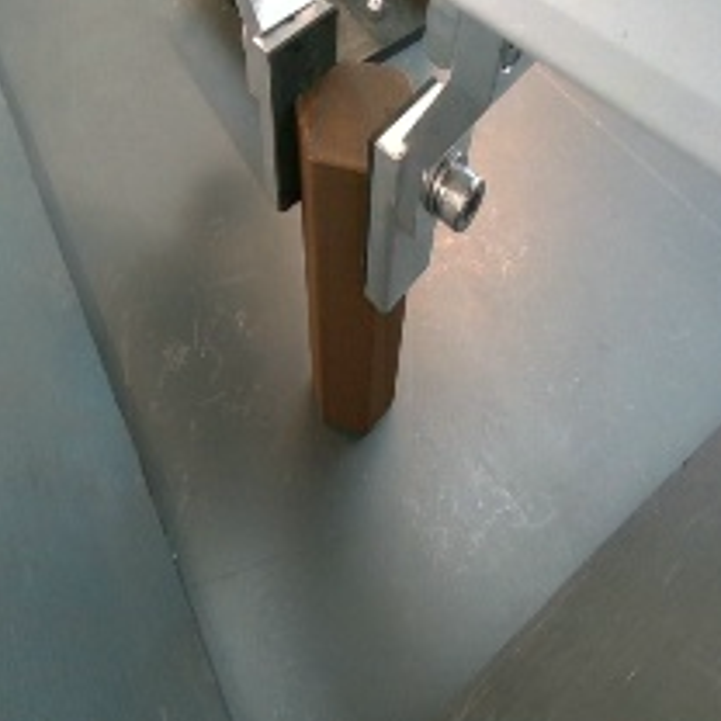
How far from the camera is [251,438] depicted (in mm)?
205

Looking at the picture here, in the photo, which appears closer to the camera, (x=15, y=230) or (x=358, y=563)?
(x=358, y=563)

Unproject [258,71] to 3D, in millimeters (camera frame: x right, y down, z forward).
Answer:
(-25, -53, 127)

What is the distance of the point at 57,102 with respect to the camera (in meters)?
0.282

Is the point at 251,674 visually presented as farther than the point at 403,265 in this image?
Yes

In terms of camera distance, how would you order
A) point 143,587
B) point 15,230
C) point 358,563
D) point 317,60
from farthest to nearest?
point 15,230 > point 358,563 > point 143,587 > point 317,60

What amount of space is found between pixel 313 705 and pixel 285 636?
0.018 metres

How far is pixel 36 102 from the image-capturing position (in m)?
0.282

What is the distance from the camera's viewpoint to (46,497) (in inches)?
6.11

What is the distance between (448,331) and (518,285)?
35mm

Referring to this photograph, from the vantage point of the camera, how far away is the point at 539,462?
8.00 inches

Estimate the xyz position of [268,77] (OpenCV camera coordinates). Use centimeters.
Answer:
(-2.2, -5.1, 12.5)

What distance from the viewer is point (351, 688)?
6.77 inches

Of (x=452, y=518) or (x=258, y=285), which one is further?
(x=258, y=285)

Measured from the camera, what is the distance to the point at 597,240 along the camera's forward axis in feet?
0.806

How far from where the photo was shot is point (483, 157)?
0.266m

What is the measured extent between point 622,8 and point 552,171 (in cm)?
21.0

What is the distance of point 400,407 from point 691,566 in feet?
0.320

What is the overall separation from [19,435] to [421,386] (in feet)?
0.462

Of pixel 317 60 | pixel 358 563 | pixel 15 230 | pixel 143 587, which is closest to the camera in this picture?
pixel 317 60

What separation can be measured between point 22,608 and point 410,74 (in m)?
0.254

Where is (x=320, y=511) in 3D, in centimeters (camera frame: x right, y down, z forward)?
(-1.4, 4.0, 19.4)

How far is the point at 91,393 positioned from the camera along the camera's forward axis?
0.189m
